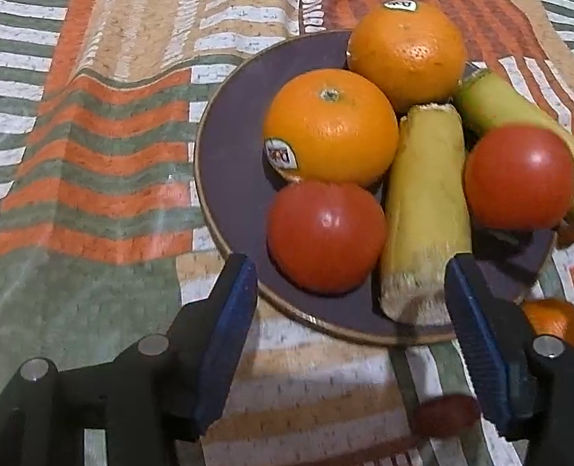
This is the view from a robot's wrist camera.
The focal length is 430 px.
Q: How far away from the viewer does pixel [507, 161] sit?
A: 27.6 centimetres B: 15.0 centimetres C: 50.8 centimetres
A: B
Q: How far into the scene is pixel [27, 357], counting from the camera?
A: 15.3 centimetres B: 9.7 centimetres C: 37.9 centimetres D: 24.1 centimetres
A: A
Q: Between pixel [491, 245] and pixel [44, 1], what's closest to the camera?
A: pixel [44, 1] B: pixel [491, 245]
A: B
